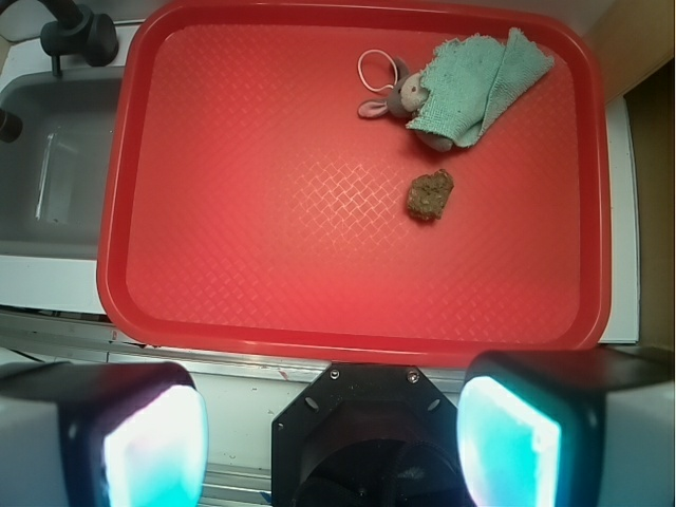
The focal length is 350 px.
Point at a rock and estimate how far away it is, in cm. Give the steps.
Pixel: (430, 195)
Endpoints: (417, 219), (438, 170)
Span in pixels = √((438 − 417)² + (219 − 170)²) = 53 px
True span ≈ 4.1 cm
Distance from the camera = focal length × true span / span in pixels = 350 × 4.1 / 53 = 27.1 cm
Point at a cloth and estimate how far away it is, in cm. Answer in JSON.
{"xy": [475, 85], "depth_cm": 26.0}
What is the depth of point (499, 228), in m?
0.28
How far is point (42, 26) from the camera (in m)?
0.29
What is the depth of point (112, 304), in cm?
27.8
